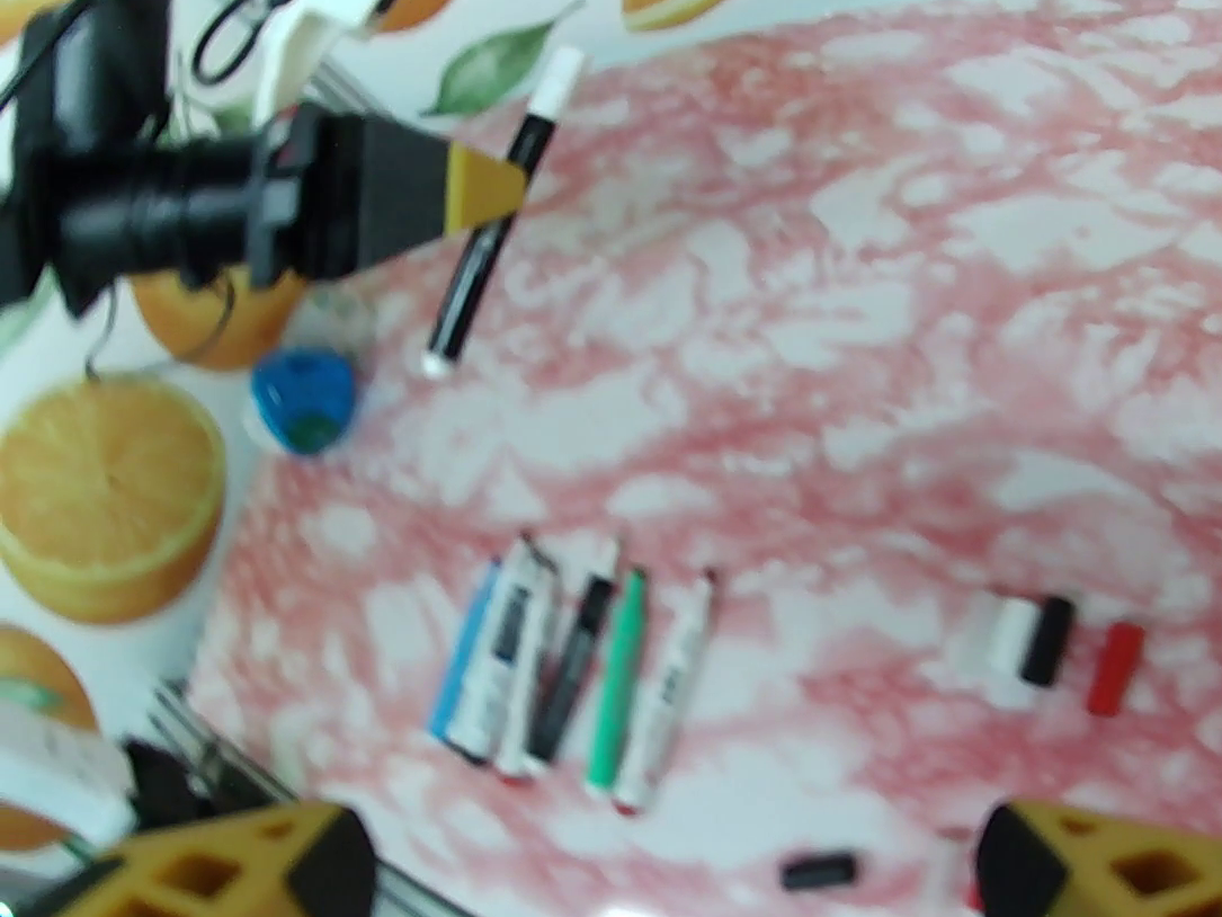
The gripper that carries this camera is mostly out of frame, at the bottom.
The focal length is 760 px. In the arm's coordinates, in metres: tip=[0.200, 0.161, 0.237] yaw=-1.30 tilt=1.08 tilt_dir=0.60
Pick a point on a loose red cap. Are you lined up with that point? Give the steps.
Loose red cap: at (1115, 667)
Spot straight below the gripper: (983, 845)
Offset right in the image ≈ 0.066 m
Offset up in the image ≈ 0.062 m
Image right, in the arm's axes = (cos(yaw), sin(yaw)) = (cos(-1.30), sin(-1.30)) = (0.267, -0.964)
Image up, in the arm's axes = (-sin(yaw), cos(yaw)) = (0.964, 0.267)
Move = offset right * image right + offset up * image up = 0.066 * (0.267, -0.964) + 0.062 * (0.964, 0.267) = (0.077, -0.047) m
Goal = tip + move = (0.200, 0.161) + (0.077, -0.047) = (0.277, 0.114) m
Distance to move = sqrt(0.077^2 + (-0.047)^2) = 0.090 m
Lined up (within 0.02 m)? 0.090 >= 0.02, so no
